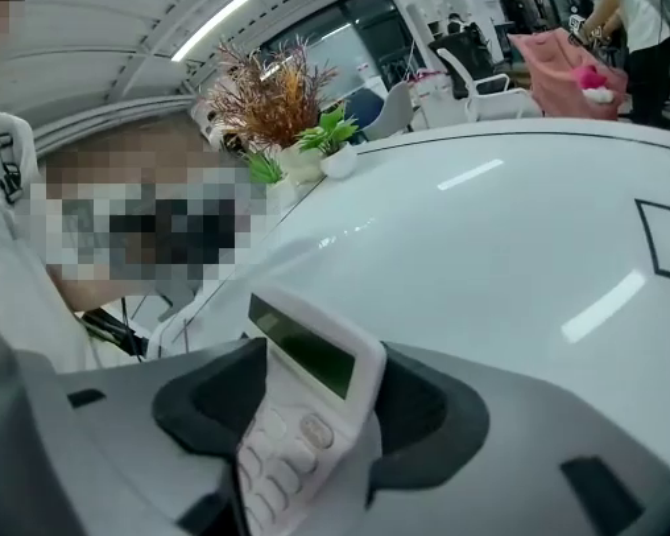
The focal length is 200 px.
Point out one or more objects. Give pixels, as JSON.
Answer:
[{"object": "slanted screen", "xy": [306, 349]}]

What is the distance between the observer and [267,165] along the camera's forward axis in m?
0.306

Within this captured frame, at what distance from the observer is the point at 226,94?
208 mm

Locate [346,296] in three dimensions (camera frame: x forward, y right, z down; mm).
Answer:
(153, 9, 22)

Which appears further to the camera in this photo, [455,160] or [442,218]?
[455,160]

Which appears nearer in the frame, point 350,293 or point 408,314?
point 408,314

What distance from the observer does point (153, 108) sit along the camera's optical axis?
2.009m

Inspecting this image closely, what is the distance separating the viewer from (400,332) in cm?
11.5

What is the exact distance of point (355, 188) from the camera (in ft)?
0.853

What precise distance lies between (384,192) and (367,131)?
1.160 meters

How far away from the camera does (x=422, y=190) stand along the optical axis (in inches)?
7.29

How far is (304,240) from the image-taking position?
239 millimetres

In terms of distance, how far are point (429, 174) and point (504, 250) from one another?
12.7 cm

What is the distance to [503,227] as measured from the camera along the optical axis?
0.116 metres

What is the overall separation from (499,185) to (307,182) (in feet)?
1.038

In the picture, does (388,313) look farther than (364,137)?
No

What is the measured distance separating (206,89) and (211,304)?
4.960m

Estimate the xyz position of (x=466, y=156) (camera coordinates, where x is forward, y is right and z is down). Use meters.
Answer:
(0.183, 0.149, -0.120)
